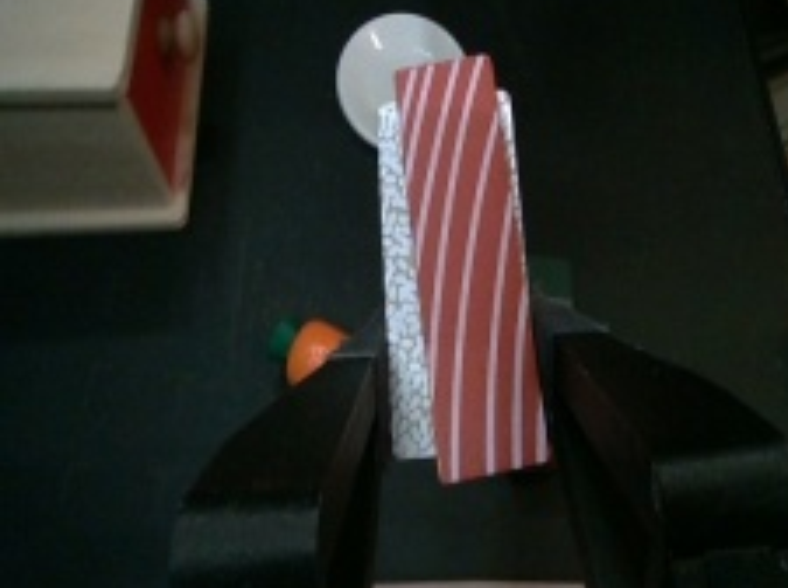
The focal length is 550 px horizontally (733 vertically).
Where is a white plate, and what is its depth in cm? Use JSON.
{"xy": [369, 61], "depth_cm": 42.2}
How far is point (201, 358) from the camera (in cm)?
33.5
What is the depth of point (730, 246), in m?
0.41
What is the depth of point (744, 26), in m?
0.49
